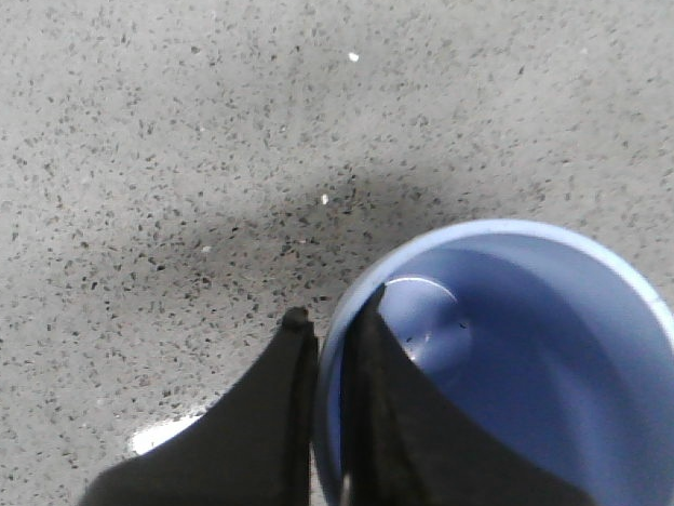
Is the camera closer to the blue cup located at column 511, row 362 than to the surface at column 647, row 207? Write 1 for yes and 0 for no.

1

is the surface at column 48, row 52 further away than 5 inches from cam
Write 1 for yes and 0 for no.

1

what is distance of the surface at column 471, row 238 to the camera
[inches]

4.8 inches

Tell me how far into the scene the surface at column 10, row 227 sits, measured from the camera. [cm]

20.6 centimetres

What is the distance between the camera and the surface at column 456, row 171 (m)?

0.217 metres

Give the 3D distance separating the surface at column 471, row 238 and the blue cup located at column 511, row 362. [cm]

6.5 centimetres

